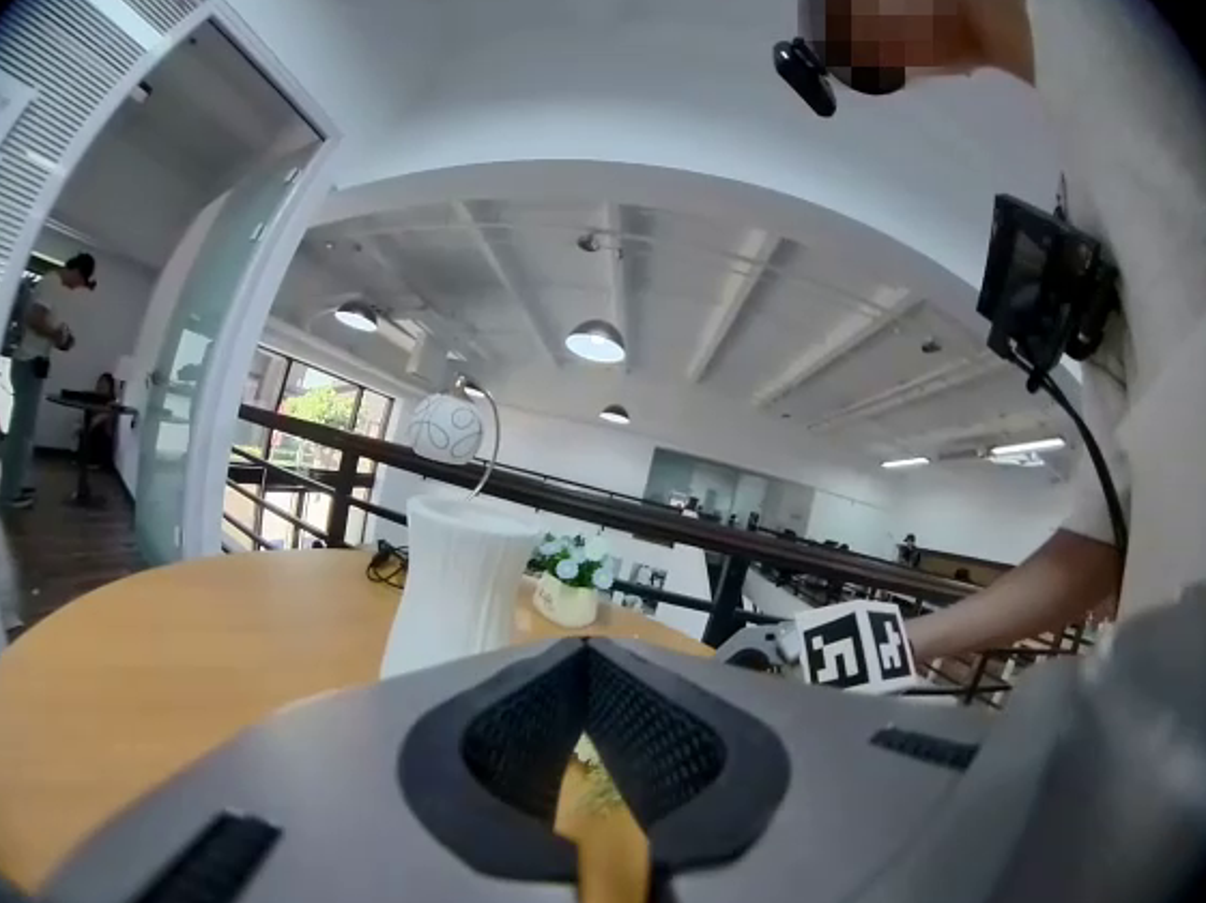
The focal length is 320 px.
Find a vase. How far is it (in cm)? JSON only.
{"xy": [461, 581], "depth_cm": 15.7}
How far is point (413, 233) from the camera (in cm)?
270.5
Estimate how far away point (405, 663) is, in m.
0.157
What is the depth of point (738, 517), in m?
5.702
